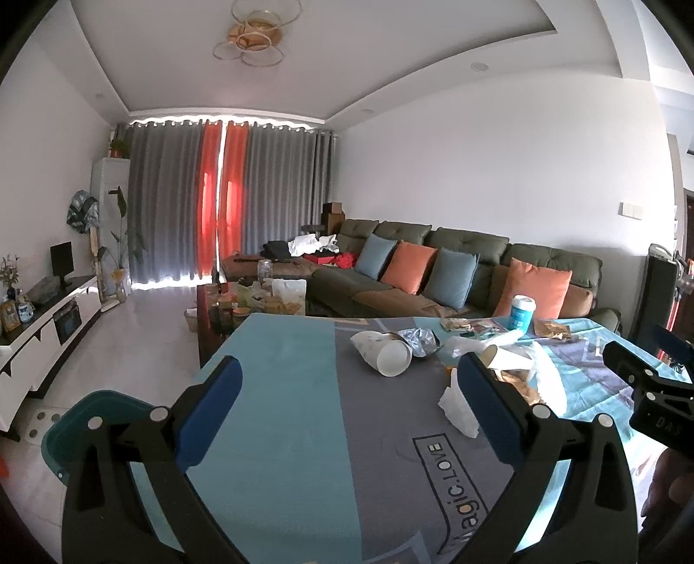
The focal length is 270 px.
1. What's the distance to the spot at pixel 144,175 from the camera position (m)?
2.64 metres
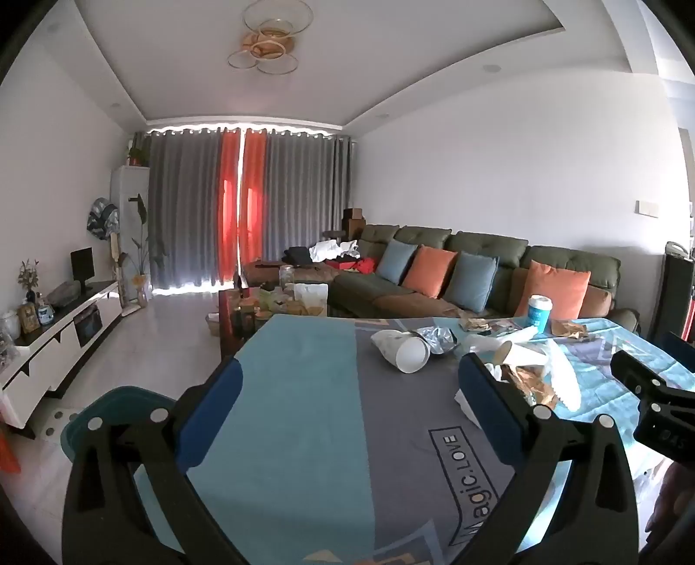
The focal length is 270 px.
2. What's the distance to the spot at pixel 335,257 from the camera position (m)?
3.28 metres
